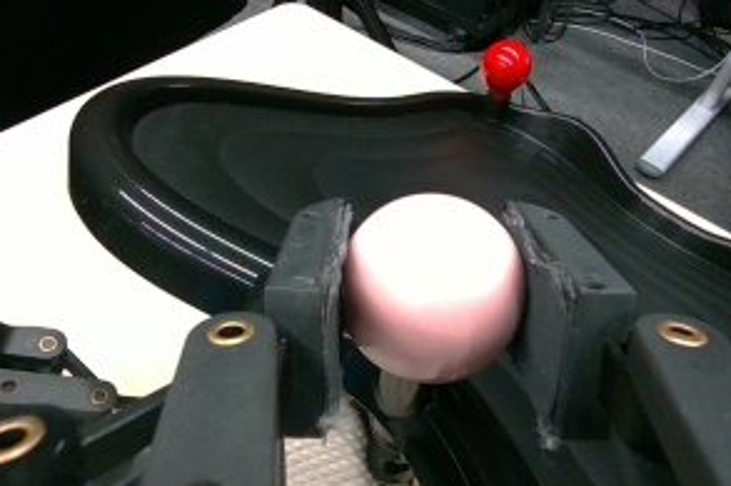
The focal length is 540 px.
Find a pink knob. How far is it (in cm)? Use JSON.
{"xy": [432, 285], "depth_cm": 8.2}
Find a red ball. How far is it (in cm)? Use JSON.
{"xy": [505, 63], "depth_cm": 32.4}
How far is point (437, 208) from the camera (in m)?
0.091
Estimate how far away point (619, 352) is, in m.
0.072
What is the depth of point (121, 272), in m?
0.383
